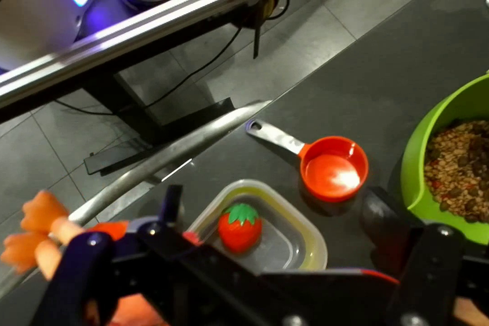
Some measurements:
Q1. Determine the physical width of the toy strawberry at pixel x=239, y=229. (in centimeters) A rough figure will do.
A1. Something like 4 centimeters.

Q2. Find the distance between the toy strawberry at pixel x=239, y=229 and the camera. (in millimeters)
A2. The toy strawberry at pixel x=239, y=229 sits about 314 millimeters away.

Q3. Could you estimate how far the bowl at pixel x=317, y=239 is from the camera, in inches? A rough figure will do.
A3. The depth is 11 inches.

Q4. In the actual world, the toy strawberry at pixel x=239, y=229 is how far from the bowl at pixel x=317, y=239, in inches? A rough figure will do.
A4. ~3 inches

